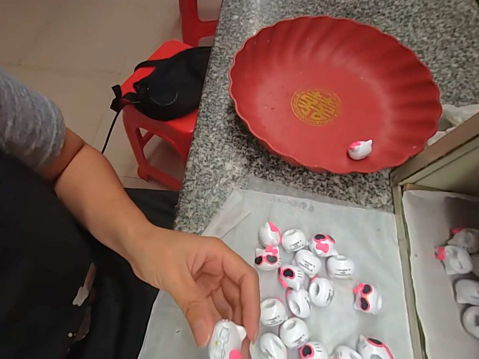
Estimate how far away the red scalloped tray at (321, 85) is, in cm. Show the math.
Opposite edges: (228, 92), (439, 92)
True span ≈ 28.0 cm
Span in the image = 439 − 228 = 211 px
Focal length ≈ 250 px
Depth = focal length × true span ÷ span in the image = 250 × 28.0 ÷ 211 = 33.2 cm
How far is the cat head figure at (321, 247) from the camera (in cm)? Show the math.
Opposite edges: (309, 245), (334, 245)
True span ≈ 2.6 cm
Span in the image = 334 − 309 = 25 px
Depth = focal length × true span ÷ span in the image = 250 × 2.6 ÷ 25 = 26.0 cm
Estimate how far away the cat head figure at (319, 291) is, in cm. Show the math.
Opposite edges: (320, 277), (320, 307)
True span ≈ 2.9 cm
Span in the image = 307 − 277 = 30 px
Depth = focal length × true span ÷ span in the image = 250 × 2.9 ÷ 30 = 24.2 cm
